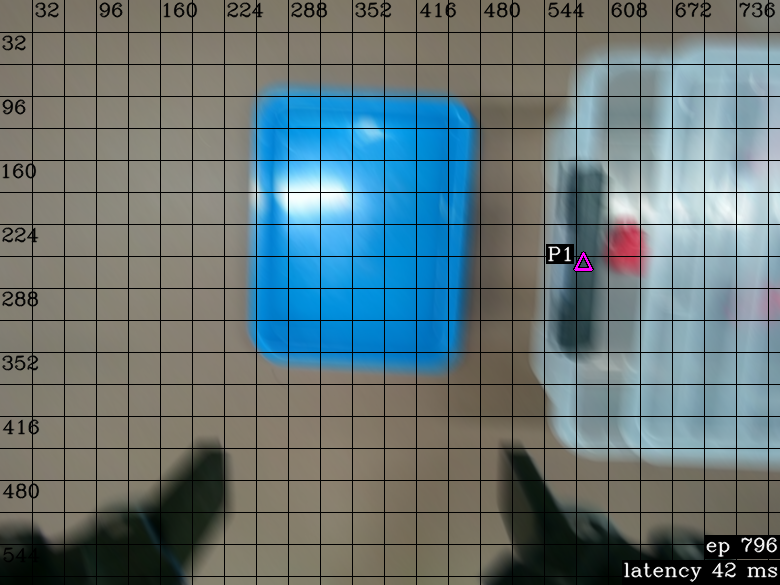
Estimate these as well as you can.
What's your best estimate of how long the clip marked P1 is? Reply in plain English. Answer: At its longest, the clip marked P1 measures roughly 177 mm.
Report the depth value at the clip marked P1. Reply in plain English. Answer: From the viewpoint of this photo, the clip marked P1 is 439 mm away.
